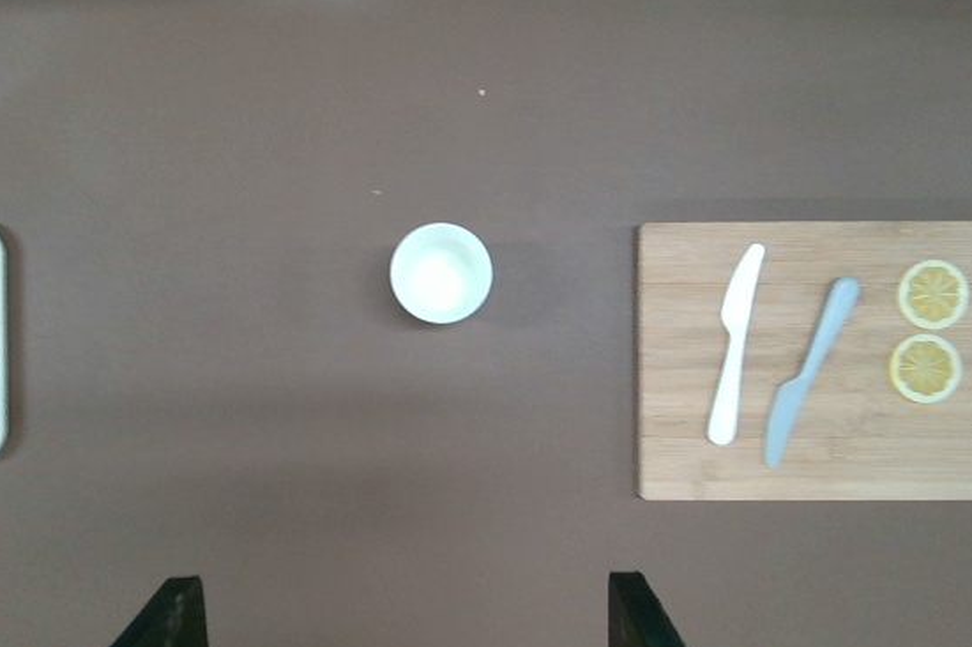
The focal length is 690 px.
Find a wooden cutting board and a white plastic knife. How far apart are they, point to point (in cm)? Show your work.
Wooden cutting board: at (861, 444), depth ≈ 57.9 cm
White plastic knife: at (845, 289), depth ≈ 57.4 cm
Difference in the image plane ≈ 13.3 cm
Depth difference = 57.9 - 57.4 = 0.5 cm
Straight-line distance = sqrt(difference in the image plane^2 + depth difference^2) = sqrt(13.3^2 + 0.5^2) = 13.3 cm
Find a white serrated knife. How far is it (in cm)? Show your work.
Location: (743, 281)
Opposite edges: (717, 442), (748, 248)
Size in the image = sqrt((748 - 717)^2 + (442 - 248)^2) = 196 px
Real size ≈ 16.7 cm
Distance from the camera = focal length * real size / size in the image = 690 * 16.7 / 196 = 58.8 cm
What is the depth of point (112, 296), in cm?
61.1
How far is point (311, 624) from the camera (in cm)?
60.6
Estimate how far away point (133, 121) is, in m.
0.610
